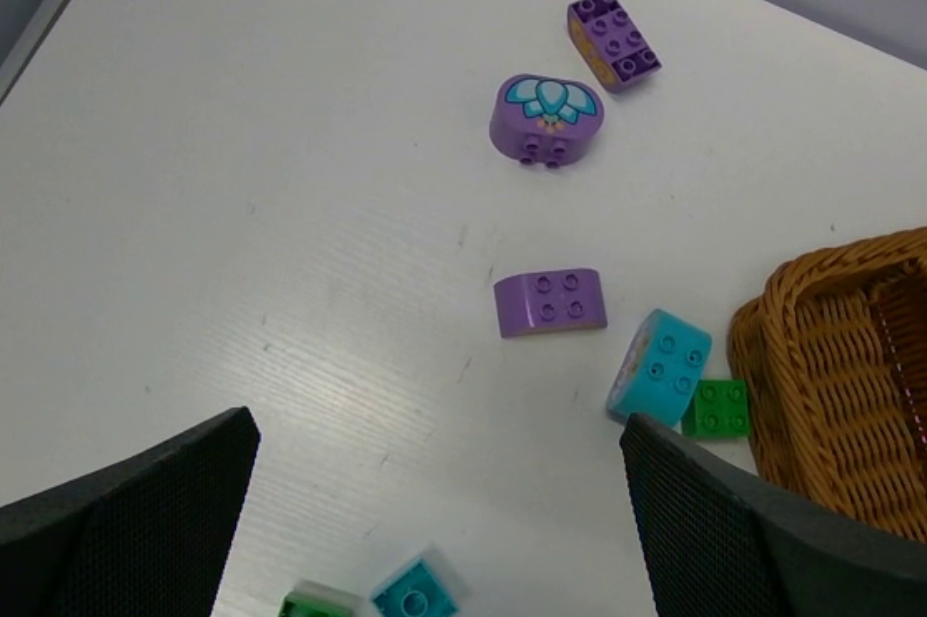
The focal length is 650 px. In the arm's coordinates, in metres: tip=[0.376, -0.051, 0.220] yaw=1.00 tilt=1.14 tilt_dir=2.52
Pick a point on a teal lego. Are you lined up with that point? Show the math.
Teal lego: at (658, 365)
Going straight down, the gripper lands at: (408, 475)
Offset right in the picture ≈ 0.127 m
Offset up in the picture ≈ 0.056 m
Picture right, in the arm's axes = (cos(yaw), sin(yaw)) = (cos(1.00), sin(1.00)) = (0.540, 0.841)
Picture up, in the arm's axes = (-sin(yaw), cos(yaw)) = (-0.841, 0.540)
Move = offset right × picture right + offset up × picture up = 0.127 × (0.540, 0.841) + 0.056 × (-0.841, 0.540) = (0.021, 0.137) m
Target = tip + move = (0.376, -0.051) + (0.021, 0.137) = (0.397, 0.086) m
Distance to move = √(0.021² + 0.137²) = 0.139 m
Lined up (within 0.02 m)? 0.139 ≥ 0.02, so no
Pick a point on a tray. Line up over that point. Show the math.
Tray: at (798, 358)
Going straight down, the gripper lands at: (408, 475)
Offset right in the picture ≈ 0.188 m
Offset up in the picture ≈ 0.057 m
Picture right, in the arm's axes = (cos(yaw), sin(yaw)) = (cos(1.00), sin(1.00)) = (0.540, 0.841)
Picture up, in the arm's axes = (-sin(yaw), cos(yaw)) = (-0.841, 0.540)
Move = offset right × picture right + offset up × picture up = 0.188 × (0.540, 0.841) + 0.057 × (-0.841, 0.540) = (0.054, 0.189) m
Target = tip + move = (0.376, -0.051) + (0.054, 0.189) = (0.430, 0.138) m
Distance to move = √(0.054² + 0.189²) = 0.197 m
Lined up to begin with (within 0.02 m)? 0.197 ≥ 0.02, so no
